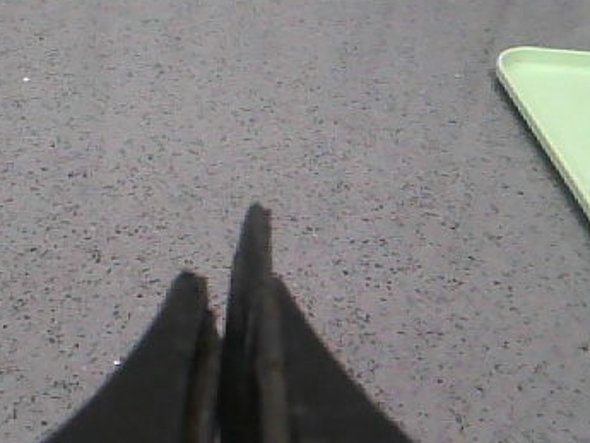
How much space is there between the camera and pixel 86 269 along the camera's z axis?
14.32 inches

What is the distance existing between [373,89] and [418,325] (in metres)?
0.208

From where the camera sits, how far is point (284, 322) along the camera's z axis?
10.4 cm

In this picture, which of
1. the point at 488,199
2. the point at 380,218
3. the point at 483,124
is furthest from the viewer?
the point at 483,124

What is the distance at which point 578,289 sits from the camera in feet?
1.334

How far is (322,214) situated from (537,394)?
0.427 ft

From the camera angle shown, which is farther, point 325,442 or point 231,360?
point 231,360

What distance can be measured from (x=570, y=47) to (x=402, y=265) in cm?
31.7

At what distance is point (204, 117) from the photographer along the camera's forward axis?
477 millimetres

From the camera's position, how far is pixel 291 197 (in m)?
0.428

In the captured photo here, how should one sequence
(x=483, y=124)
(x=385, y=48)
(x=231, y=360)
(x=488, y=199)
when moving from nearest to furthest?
(x=231, y=360), (x=488, y=199), (x=483, y=124), (x=385, y=48)

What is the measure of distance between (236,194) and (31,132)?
117 mm

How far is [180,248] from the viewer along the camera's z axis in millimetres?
385

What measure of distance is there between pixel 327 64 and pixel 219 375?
1.499ft

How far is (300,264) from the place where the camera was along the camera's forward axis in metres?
0.389

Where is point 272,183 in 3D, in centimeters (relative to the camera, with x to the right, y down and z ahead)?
(-1.2, -2.0, 43.5)

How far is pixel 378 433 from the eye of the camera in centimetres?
8.2

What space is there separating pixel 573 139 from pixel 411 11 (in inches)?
7.43

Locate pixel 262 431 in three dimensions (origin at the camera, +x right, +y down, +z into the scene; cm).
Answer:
(-0.3, 2.1, 8.7)

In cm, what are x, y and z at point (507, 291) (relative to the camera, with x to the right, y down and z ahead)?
(9.6, 3.1, 39.7)

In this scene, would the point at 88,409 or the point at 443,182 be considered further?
the point at 443,182

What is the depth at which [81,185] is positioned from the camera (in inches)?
16.14
